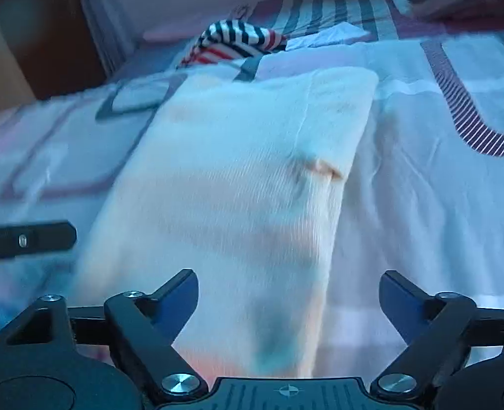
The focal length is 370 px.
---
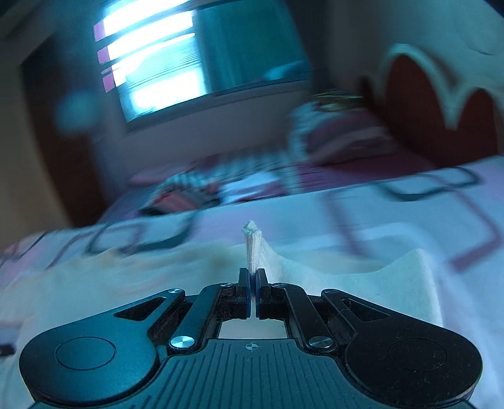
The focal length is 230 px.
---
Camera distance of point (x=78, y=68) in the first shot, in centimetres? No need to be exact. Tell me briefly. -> Close to 211 cm.
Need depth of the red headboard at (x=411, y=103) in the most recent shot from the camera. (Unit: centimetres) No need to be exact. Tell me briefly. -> Around 90 cm.
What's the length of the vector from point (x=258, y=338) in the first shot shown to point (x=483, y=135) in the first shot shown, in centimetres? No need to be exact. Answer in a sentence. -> I get 22 cm.
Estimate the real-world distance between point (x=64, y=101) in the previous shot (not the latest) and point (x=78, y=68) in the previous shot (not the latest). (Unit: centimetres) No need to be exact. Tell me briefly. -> Approximately 184 cm.
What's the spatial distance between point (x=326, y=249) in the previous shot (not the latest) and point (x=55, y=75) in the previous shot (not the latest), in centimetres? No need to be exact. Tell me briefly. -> Estimated: 262 cm.
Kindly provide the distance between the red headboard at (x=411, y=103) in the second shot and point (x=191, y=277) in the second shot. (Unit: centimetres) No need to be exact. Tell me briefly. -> Somewhere around 128 cm.
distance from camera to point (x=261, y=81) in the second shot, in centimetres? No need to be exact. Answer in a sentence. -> Its depth is about 167 cm.
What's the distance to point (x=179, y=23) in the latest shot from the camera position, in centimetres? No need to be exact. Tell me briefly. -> Estimated at 141 cm.
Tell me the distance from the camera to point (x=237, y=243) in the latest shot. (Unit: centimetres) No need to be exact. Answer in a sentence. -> The camera is 29 cm from point (x=237, y=243) in the latest shot.
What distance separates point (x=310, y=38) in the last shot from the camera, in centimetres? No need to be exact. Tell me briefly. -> Somewhere near 129 cm.
